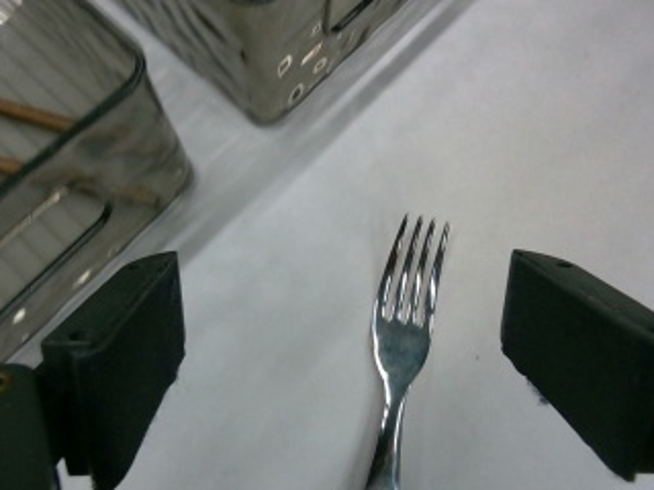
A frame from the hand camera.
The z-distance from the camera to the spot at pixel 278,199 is 7.4 inches.
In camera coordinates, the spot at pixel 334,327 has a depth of 7.0 inches.
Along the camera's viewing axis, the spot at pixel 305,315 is 7.0 inches out.
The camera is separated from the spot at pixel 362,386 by 6.8 inches.
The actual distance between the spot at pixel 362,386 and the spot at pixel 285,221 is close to 2.9 inches.
